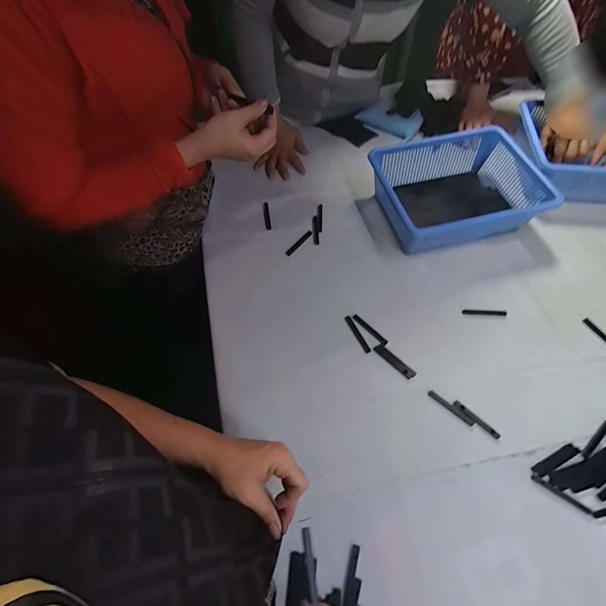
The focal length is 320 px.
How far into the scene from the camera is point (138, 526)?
20.3 cm

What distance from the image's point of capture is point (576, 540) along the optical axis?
42.7cm

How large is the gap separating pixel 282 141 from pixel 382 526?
2.636ft

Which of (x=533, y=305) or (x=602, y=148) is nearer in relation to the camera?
(x=533, y=305)

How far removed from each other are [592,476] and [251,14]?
1.049 meters

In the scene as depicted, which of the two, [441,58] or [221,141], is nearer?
[221,141]

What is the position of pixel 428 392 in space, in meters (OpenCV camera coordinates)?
(0.205, 0.146, 0.527)

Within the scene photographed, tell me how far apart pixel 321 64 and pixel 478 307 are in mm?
654

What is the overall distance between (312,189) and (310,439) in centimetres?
55.3

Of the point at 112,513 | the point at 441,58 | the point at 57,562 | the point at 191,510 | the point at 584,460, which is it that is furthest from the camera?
the point at 441,58

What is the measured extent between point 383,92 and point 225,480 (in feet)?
3.380

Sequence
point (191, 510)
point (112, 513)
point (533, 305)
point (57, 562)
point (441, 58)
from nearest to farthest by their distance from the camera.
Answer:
point (57, 562) < point (112, 513) < point (191, 510) < point (533, 305) < point (441, 58)

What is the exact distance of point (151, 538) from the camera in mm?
204

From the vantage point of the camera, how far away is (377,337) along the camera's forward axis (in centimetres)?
56.9

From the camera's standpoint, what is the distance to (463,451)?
48.2cm

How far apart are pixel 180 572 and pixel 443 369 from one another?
46.6 centimetres

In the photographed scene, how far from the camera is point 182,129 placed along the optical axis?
0.511m

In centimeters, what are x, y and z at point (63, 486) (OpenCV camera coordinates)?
(-14.0, 10.7, 18.8)

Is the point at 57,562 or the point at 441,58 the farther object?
the point at 441,58

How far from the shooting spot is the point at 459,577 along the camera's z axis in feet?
1.359

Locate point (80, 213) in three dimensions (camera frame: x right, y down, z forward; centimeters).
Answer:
(-30.1, -12.1, 43.7)

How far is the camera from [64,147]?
0.371 m

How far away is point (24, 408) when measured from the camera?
0.612 ft
